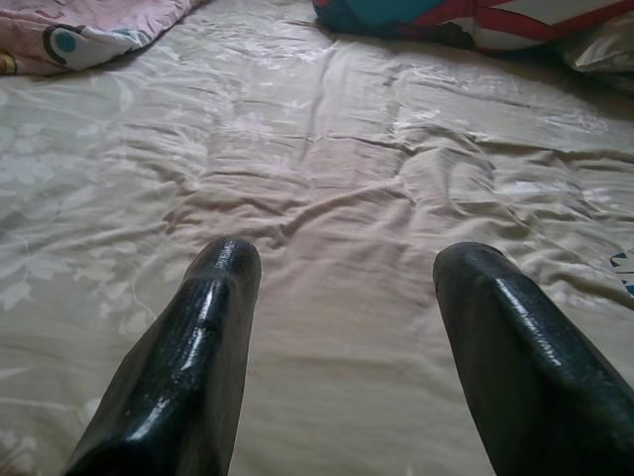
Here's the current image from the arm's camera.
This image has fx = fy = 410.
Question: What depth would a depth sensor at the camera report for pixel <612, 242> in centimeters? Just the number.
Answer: 52.5

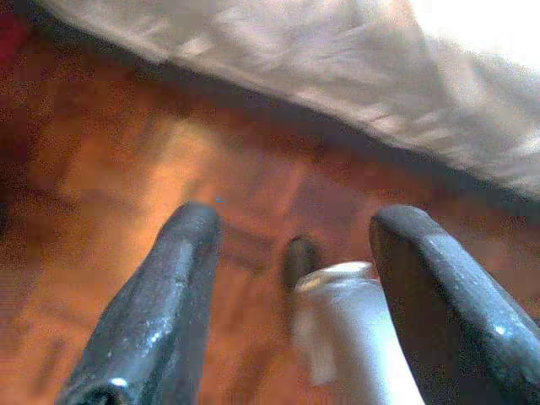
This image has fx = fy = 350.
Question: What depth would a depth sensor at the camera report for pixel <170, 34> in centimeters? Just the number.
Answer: 36.1

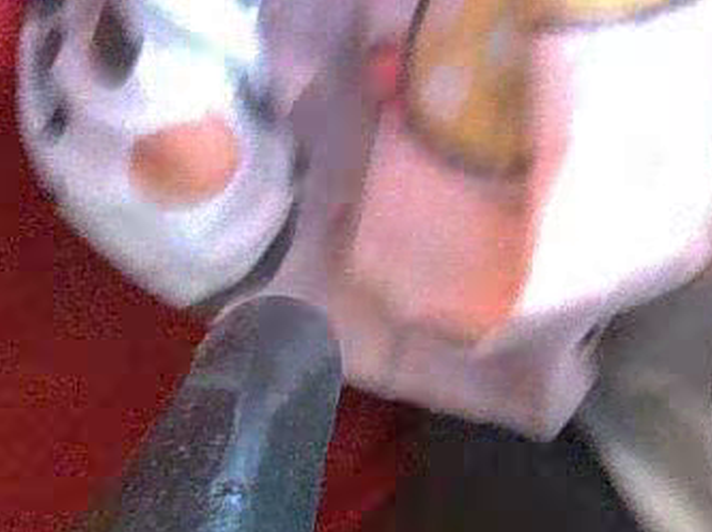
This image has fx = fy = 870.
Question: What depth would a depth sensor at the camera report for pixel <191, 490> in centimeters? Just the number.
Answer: 6.4

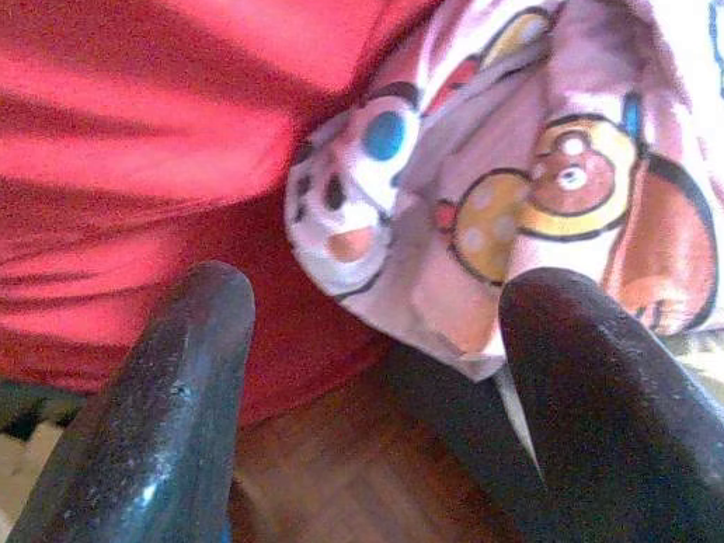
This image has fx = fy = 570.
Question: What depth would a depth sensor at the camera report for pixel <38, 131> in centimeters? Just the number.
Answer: 18.6

